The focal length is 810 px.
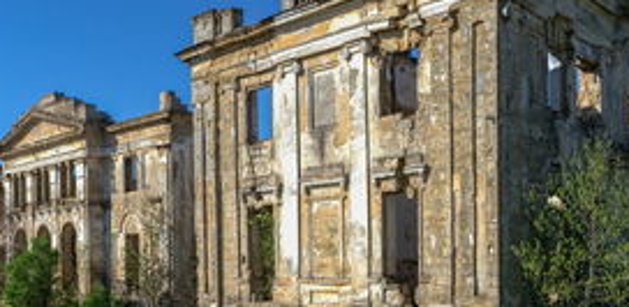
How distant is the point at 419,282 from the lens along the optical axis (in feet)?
48.7

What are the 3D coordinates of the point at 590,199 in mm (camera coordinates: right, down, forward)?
(4310, 724, 13065)

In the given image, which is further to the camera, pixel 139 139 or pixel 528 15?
pixel 139 139

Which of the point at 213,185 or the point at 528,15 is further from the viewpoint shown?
the point at 213,185

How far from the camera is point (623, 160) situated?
16.2 meters

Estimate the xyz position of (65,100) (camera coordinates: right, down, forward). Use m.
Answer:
(-8.44, -1.80, 27.11)

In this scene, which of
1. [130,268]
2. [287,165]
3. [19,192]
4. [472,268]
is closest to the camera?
[472,268]

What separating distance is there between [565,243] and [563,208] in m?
0.61

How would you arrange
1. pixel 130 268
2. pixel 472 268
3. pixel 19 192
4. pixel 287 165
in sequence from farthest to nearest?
1. pixel 19 192
2. pixel 130 268
3. pixel 287 165
4. pixel 472 268

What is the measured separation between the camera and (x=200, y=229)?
19.6m

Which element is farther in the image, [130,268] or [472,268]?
[130,268]

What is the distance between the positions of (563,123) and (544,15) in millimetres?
2015

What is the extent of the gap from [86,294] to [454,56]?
15737 millimetres

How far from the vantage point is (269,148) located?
18.1m

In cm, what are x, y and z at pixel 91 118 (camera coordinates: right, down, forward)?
(-729, -113, 2613)

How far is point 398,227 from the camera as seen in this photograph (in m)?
19.0

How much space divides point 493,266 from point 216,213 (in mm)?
7716

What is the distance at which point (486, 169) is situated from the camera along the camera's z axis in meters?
13.9

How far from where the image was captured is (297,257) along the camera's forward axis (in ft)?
56.1

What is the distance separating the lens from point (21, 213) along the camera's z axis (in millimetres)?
29312

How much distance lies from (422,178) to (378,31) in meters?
3.07

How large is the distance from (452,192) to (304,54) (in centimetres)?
490

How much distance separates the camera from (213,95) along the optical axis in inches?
767
